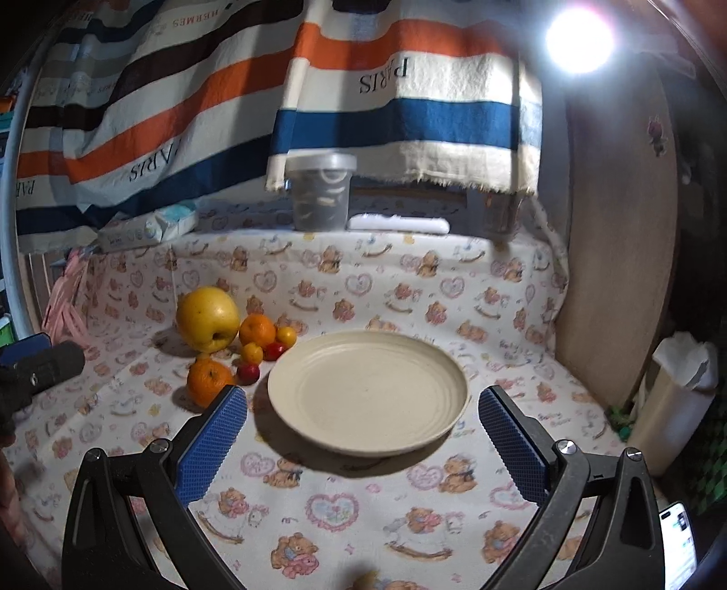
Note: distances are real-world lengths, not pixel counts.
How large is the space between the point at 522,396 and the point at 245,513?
11.70 inches

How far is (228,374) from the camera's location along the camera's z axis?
0.802 ft

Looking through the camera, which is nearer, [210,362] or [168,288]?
[210,362]

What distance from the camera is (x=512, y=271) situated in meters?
0.36

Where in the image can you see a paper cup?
[673, 400]

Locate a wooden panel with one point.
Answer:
(617, 254)

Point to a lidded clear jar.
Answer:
(321, 191)

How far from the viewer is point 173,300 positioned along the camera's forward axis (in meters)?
0.38

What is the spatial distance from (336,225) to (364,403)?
23.8 cm

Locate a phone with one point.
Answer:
(678, 540)

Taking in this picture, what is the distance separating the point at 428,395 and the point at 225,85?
500mm

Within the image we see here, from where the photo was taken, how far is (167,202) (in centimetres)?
36.7

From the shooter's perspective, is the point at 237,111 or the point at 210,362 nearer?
the point at 210,362

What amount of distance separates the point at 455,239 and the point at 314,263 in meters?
0.19

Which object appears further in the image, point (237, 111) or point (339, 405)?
point (237, 111)

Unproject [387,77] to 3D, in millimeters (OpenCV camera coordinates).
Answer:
(33, -324, 295)

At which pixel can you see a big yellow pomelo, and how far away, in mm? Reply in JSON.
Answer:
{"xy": [207, 317], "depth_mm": 299}

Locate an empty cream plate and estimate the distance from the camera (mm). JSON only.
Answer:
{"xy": [368, 391], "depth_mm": 272}

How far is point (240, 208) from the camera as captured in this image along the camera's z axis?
0.48 meters

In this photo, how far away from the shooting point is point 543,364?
0.33 metres

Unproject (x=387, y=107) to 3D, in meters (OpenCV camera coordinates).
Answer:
(0.033, -0.275, 0.314)

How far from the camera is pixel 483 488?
161 millimetres

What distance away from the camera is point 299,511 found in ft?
0.48
